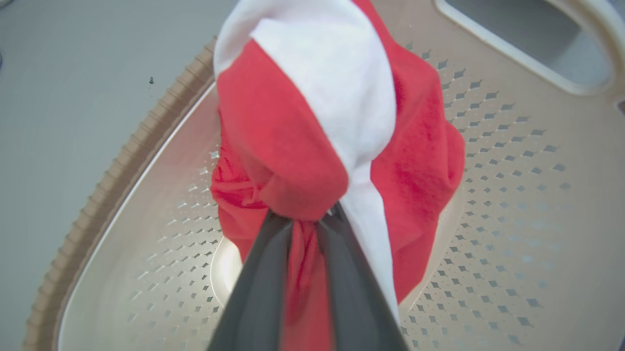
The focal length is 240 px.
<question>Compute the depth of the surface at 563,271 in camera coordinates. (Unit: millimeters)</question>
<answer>125mm</answer>
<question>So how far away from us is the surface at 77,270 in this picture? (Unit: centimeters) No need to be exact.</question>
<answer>11cm</answer>
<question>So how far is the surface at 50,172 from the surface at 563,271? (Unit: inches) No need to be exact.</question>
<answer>19in</answer>
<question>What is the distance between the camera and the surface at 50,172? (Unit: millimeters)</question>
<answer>267mm</answer>
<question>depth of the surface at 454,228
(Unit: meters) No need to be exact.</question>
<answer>0.22m</answer>
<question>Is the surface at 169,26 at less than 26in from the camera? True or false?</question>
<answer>True</answer>
